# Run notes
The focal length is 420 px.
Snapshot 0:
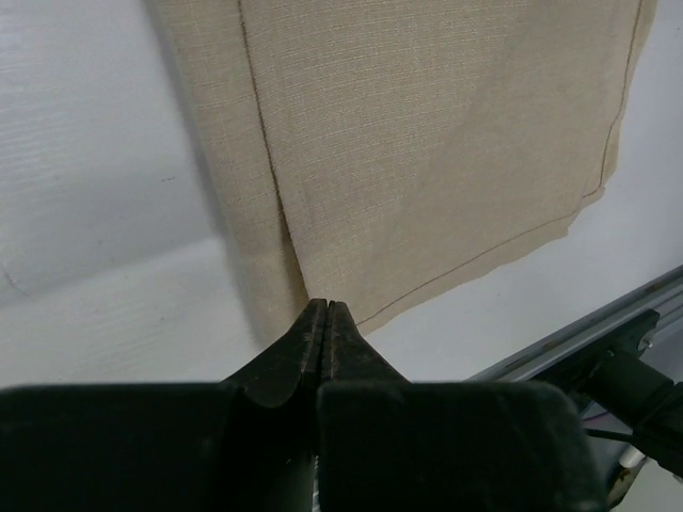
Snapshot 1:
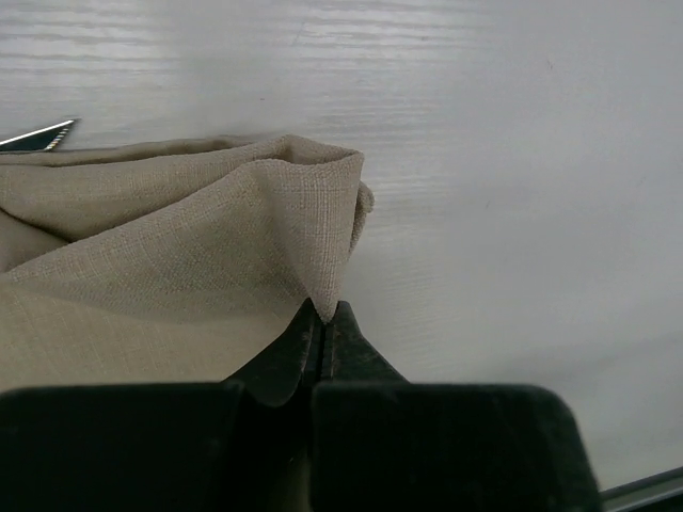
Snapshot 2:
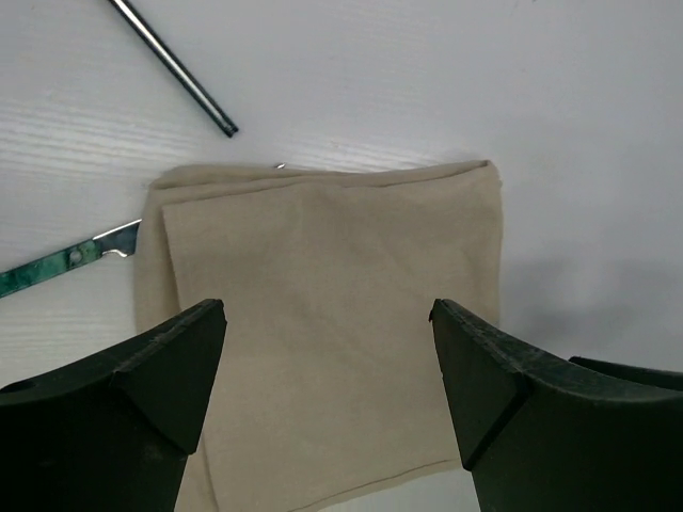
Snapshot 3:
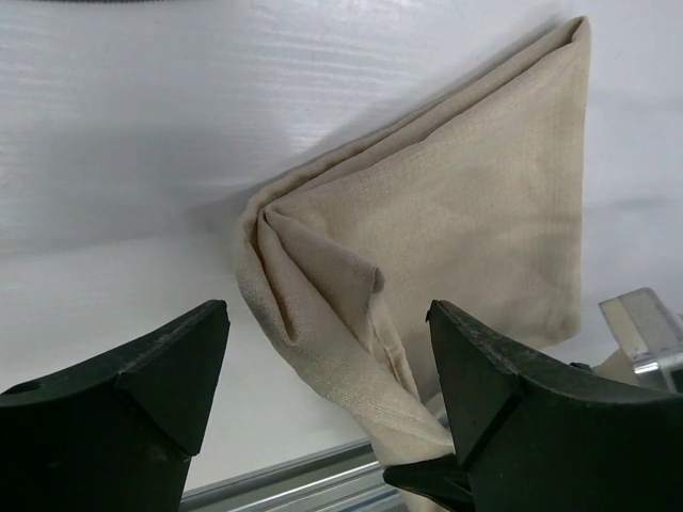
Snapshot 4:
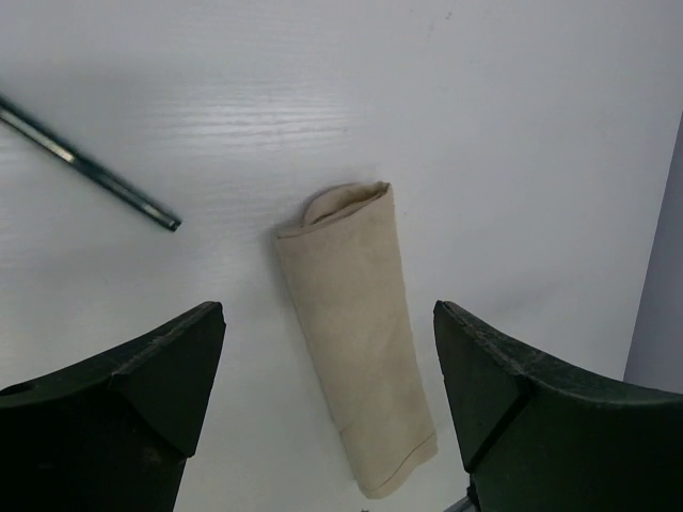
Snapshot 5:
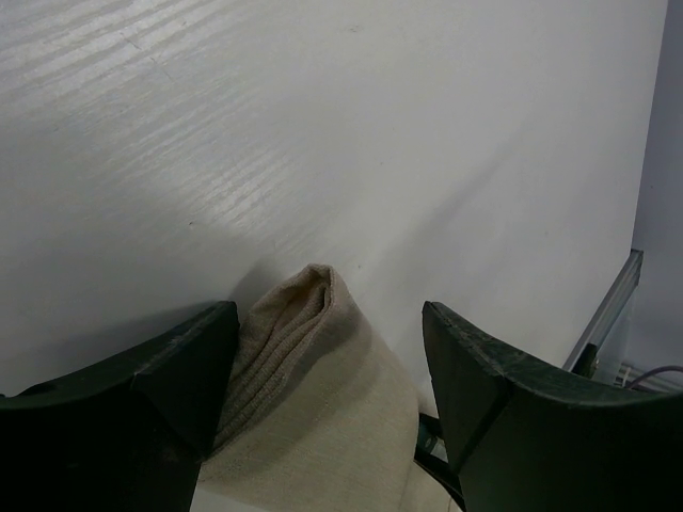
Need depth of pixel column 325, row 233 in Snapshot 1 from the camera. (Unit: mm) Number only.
131
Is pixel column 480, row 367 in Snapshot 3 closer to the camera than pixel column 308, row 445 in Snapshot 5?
yes
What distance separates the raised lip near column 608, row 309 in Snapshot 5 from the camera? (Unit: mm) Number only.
610
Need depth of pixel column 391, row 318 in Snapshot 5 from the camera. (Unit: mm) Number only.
227
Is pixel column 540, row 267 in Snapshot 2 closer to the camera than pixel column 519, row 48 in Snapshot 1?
no
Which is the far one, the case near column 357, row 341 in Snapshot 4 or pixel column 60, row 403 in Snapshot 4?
case near column 357, row 341 in Snapshot 4
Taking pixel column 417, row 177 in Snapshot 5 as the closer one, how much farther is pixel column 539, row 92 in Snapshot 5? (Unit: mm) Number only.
71
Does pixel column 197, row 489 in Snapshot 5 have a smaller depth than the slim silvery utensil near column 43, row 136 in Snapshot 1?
yes
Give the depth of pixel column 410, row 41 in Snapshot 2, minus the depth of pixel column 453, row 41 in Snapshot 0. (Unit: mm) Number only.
95
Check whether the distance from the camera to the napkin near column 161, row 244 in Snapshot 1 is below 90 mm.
no
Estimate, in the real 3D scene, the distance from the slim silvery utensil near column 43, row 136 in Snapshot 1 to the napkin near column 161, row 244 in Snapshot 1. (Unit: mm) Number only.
58
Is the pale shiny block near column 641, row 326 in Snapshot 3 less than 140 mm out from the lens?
no
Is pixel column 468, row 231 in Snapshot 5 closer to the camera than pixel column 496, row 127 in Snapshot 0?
no
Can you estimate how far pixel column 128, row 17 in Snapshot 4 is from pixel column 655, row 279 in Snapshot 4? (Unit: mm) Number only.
756
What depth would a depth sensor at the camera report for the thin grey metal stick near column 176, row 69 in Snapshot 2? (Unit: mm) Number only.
233
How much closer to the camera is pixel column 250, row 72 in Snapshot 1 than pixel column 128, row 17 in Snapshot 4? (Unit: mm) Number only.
43
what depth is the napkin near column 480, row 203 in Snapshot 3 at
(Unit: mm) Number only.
238
